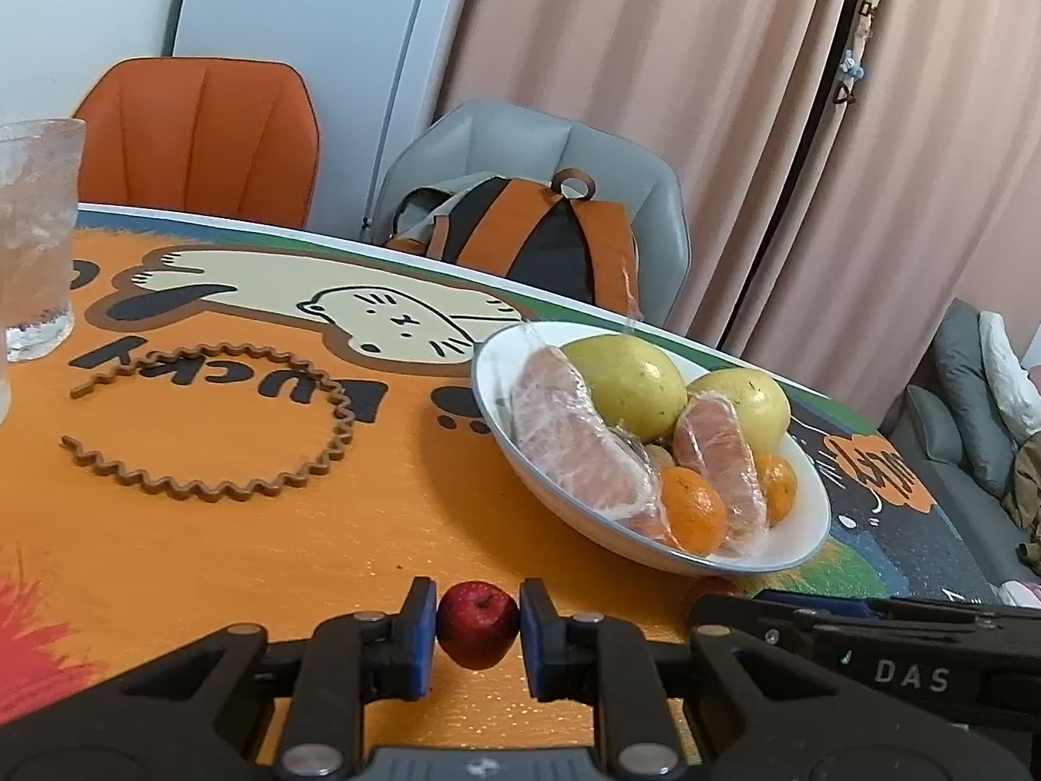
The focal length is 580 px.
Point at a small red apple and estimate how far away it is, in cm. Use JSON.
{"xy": [477, 622], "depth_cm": 12.8}
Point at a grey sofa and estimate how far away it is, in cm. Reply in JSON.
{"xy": [949, 435], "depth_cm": 151.5}
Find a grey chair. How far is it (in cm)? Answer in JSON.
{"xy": [549, 150], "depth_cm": 82.4}
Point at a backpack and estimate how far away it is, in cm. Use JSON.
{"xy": [533, 235], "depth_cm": 73.3}
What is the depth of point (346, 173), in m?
0.98
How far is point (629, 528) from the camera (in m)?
0.23
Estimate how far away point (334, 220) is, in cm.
102.5
